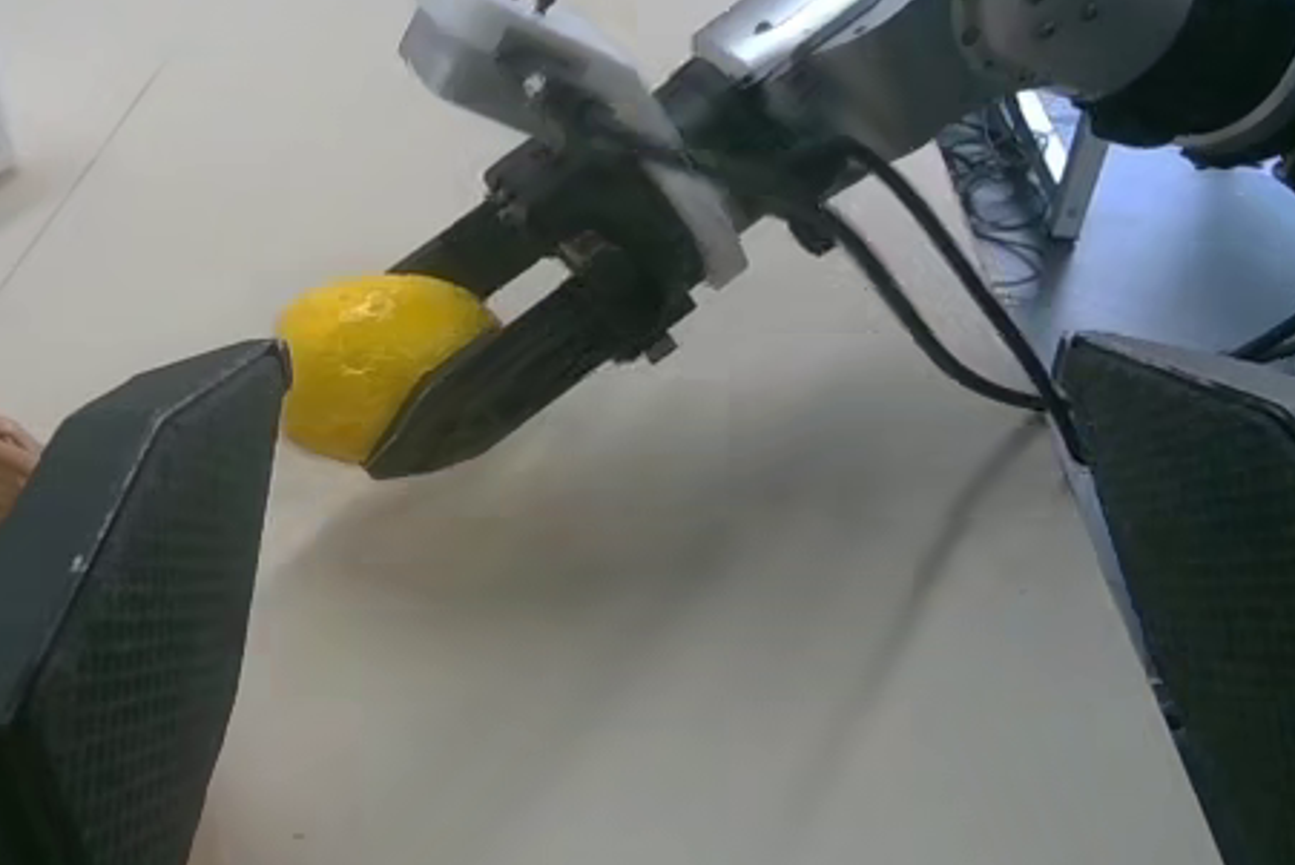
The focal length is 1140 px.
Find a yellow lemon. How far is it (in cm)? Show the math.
Position in the image: (363, 337)
Edges: (306, 294), (409, 394)
Size in pixels = sqrt((409 - 306)^2 + (394 - 294)^2) = 144 px
Real size: about 4.2 cm
Depth = focal length * real size / size in pixels = 1140 * 4.2 / 144 = 33.2 cm
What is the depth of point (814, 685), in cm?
31.0
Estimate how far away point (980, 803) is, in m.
0.28
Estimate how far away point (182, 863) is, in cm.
7.3
